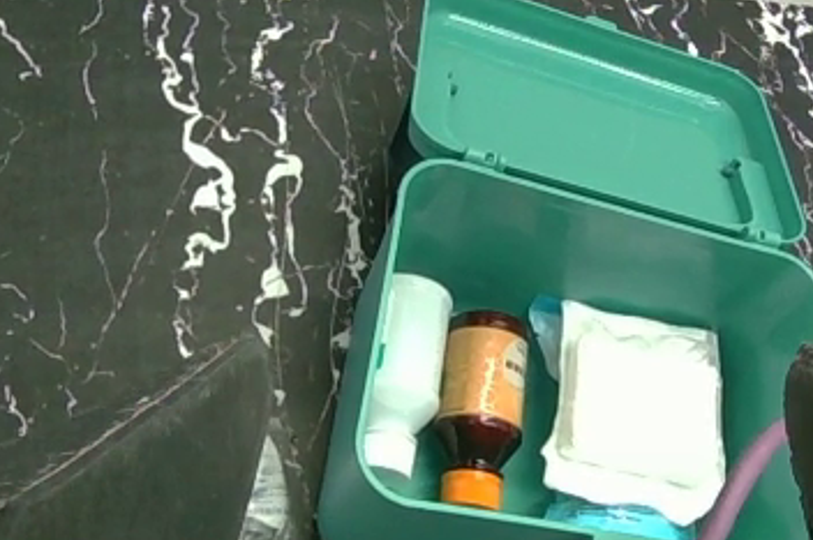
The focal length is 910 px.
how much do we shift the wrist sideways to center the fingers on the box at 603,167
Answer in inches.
1.5 to the right
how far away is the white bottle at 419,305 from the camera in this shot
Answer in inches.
17.8
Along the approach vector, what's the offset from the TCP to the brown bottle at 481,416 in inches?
5.4
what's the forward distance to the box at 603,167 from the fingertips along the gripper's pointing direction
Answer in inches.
10.5
